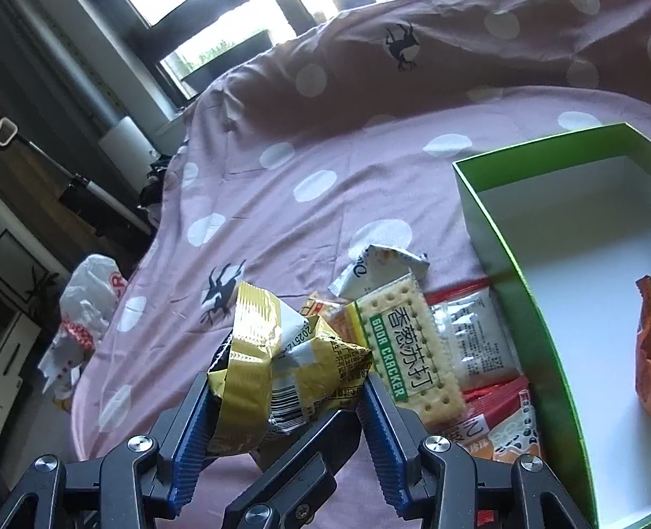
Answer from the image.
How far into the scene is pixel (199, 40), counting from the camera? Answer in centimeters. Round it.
112 centimeters
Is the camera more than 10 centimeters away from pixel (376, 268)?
Yes
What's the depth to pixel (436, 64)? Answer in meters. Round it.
0.49 meters
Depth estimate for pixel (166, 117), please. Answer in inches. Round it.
48 inches
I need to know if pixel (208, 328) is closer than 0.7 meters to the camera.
Yes
